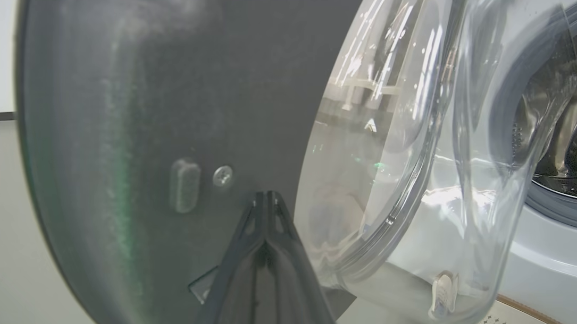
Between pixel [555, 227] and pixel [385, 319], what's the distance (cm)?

Close to 33.3 centimetres.

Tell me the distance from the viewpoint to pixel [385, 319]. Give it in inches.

It's 21.4 inches away.

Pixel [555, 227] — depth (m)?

0.411 metres or so.

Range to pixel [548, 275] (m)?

Maybe 0.433 metres.

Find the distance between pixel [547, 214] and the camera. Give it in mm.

413 millimetres.

